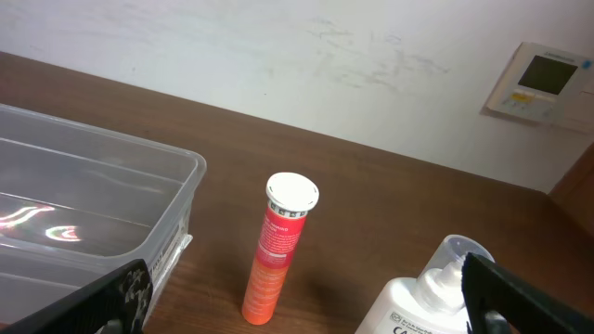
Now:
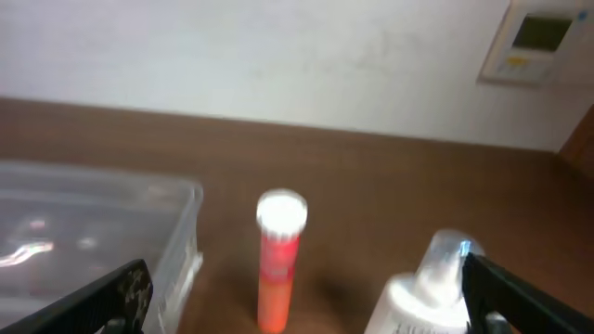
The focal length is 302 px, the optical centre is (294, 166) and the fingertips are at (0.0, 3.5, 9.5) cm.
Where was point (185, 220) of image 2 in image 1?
[184, 191]
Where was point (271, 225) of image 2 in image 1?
[280, 200]
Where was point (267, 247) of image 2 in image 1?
[271, 224]
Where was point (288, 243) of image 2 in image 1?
[294, 222]
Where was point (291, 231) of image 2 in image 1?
[301, 210]
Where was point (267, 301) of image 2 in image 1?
[258, 287]
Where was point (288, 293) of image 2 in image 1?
[281, 281]
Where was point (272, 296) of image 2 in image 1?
[265, 280]
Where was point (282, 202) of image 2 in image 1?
[295, 180]
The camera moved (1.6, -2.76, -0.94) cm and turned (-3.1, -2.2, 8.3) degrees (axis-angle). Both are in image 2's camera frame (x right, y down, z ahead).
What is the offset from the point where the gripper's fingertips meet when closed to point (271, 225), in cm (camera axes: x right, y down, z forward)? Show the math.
In image 1: (280, 200)
Lens distortion: small
Without the rotation = (280, 200) rotated by (3.1, 2.2, -8.3) degrees = (295, 184)
Shift in y = 184 - 225 = -41 px
Pixels from centre = 184 - 166 = 18 px
Depth = (focal length × move down - pixels from centre × move ahead) / shift = (302 × (-2.76) - 18 × (-0.94)) / (-41) = (-833.52 - (-16.92)) / (-41) = -816.6 / (-41) = 19.9 cm
Right of the camera = (x - centre x) × depth / focal length = (271 - 294) × 19.9 / 302 = -1.5 cm
Down from the camera = (y - centre y) × depth / focal length = (225 - 166) × 19.9 / 302 = 3.9 cm
Offset = (right, down, depth) - fingertips = (-1.5, 3.9, 19.9) - (0.0, 3.5, 9.5) = (-1.5, 0.4, 10.4) cm
Would the fingertips close on that exact spot? no
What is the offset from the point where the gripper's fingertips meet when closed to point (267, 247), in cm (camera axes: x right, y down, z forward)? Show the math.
In image 1: (271, 224)
Lens distortion: small
Without the rotation = (271, 224) rotated by (3.1, 2.2, -8.3) degrees = (290, 209)
Shift in y = 209 - 247 = -38 px
Pixels from centre = 209 - 166 = 43 px
Depth = (focal length × move down - pixels from centre × move ahead) / shift = (302 × (-2.76) - 43 × (-0.94)) / (-38) = (-833.52 - (-40.42)) / (-38) = -793.1 / (-38) = 20.9 cm
Right of the camera = (x - centre x) × depth / focal length = (267 - 294) × 20.9 / 302 = -1.9 cm
Down from the camera = (y - centre y) × depth / focal length = (247 - 166) × 20.9 / 302 = 5.6 cm
Offset = (right, down, depth) - fingertips = (-1.9, 5.6, 20.9) - (0.0, 3.5, 9.5) = (-1.9, 2.1, 11.4) cm
Would the fingertips close on that exact spot? no
